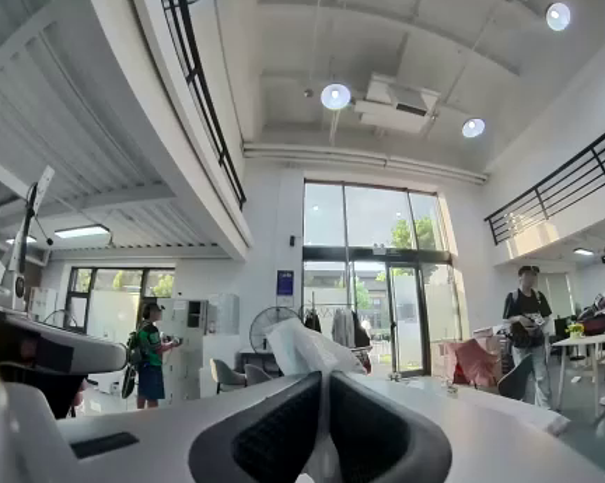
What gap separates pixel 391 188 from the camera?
498.2cm

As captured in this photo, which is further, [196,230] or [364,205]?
[364,205]

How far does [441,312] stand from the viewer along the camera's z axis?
3796 mm

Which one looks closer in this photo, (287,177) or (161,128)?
(161,128)

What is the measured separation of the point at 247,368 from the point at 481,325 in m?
4.682

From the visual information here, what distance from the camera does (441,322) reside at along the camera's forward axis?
12.166 ft

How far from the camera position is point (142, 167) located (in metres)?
1.940

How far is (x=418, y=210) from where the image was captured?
4.772m

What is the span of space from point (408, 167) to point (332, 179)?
1.828 metres

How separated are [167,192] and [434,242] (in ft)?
16.927

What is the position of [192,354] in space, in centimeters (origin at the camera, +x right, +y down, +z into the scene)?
(-176.0, 169.7, 286.3)

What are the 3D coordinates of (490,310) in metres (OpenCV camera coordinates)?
(4.194, 1.424, 3.485)

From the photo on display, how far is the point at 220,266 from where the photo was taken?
12.676 feet

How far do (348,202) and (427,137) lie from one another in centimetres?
294.1

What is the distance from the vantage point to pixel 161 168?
162.5 centimetres

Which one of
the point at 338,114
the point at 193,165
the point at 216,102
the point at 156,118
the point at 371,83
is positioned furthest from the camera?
the point at 338,114

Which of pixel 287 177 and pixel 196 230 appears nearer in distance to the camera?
pixel 196 230

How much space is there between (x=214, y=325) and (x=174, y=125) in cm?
280.6

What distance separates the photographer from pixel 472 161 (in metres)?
4.729

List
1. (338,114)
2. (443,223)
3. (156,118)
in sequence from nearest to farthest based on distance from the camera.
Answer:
(156,118) < (338,114) < (443,223)

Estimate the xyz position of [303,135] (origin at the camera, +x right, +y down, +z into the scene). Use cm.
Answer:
(-2.2, -255.8, 493.9)

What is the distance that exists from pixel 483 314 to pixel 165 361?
6236mm

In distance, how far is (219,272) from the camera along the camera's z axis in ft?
12.548
